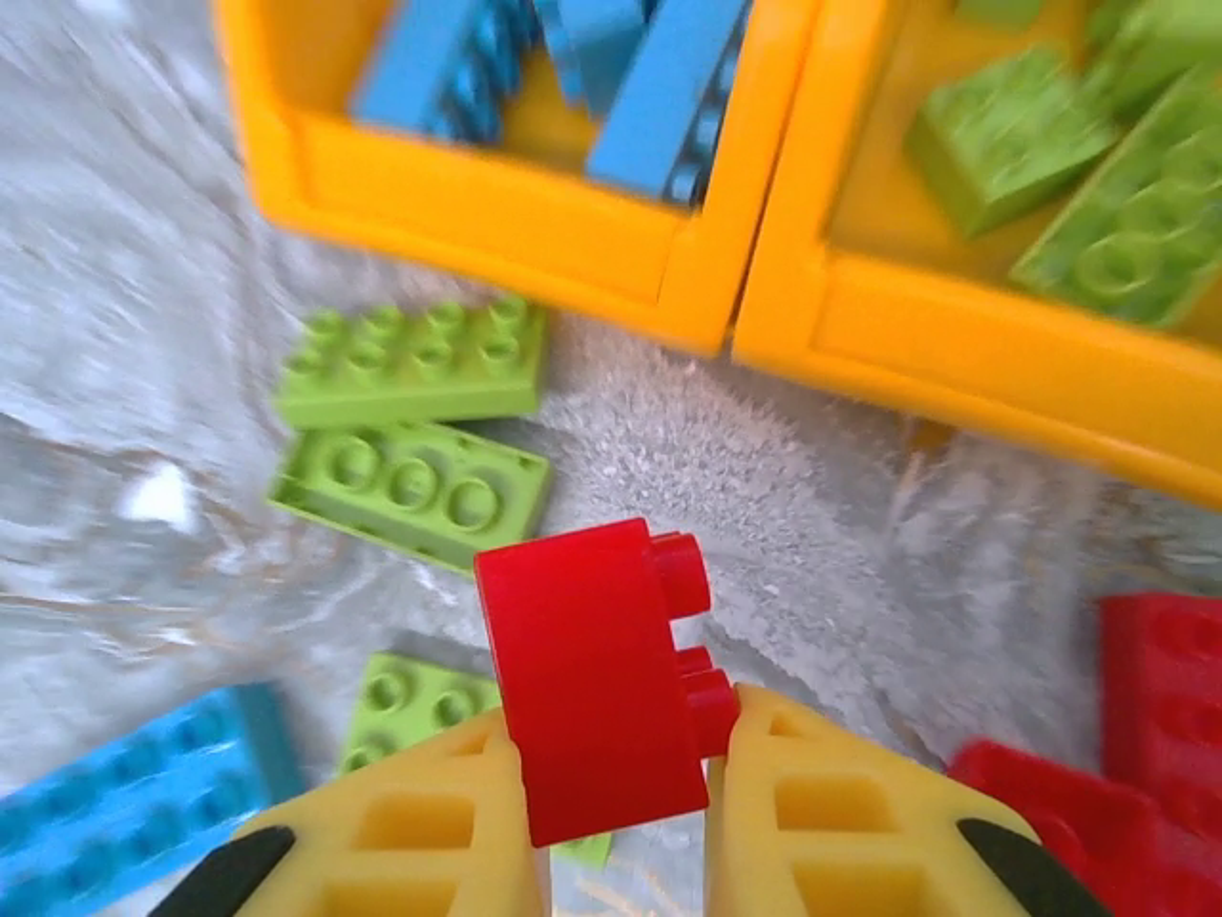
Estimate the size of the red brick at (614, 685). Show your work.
Physical size ≈ 3.2 cm
Edges: (580, 529), (645, 822)
Size in pixels = √((645 - 580)² + (822 - 529)²) = 300 px
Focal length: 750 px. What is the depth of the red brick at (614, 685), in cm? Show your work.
Depth = focal length × physical size / size in pixels = 750 × 3.2 / 300 = 8.0 cm
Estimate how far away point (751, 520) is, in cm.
18.0
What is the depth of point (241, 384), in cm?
20.4
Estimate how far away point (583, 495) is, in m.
0.186
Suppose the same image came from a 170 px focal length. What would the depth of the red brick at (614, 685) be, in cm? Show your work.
Depth = focal length × physical size / size in pixels = 170 × 3.2 / 300 = 1.8 cm
